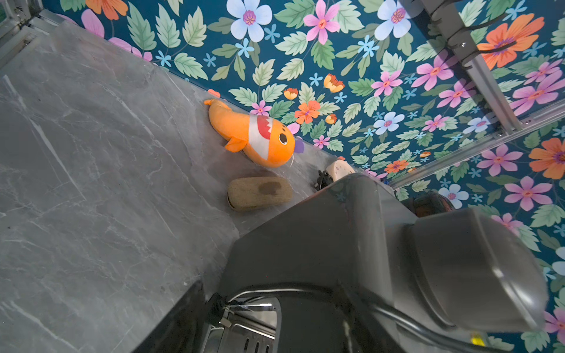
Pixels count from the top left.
Would you say the spot at pixel (x=159, y=29) or the spot at pixel (x=375, y=291) is farther from the camera? Answer in a sentence.
Of the two, the spot at pixel (x=159, y=29) and the spot at pixel (x=375, y=291), the farther is the spot at pixel (x=159, y=29).
Tell which is farther away: the spot at pixel (x=212, y=308) or the spot at pixel (x=193, y=157). Answer in a sentence.
From the camera's viewpoint, the farther of the spot at pixel (x=212, y=308) and the spot at pixel (x=193, y=157) is the spot at pixel (x=193, y=157).
Depth to the spot at pixel (x=375, y=254), please. Answer in a sentence.
Looking through the camera, the spot at pixel (x=375, y=254) is about 128mm away.
Could you estimate how far the spot at pixel (x=126, y=142) is from the camera? Answer in a sentence.
The estimated depth of the spot at pixel (x=126, y=142) from the camera is 337mm.
How far are the spot at pixel (x=193, y=157) and the spot at pixel (x=212, y=308) from each other? Answer in a sentence.
The Euclidean distance from the spot at pixel (x=193, y=157) to the spot at pixel (x=212, y=308) measures 261mm.
From the camera, how far is the spot at pixel (x=43, y=193)? Answer in a sentence.
The camera sees the spot at pixel (x=43, y=193) at a depth of 253mm.
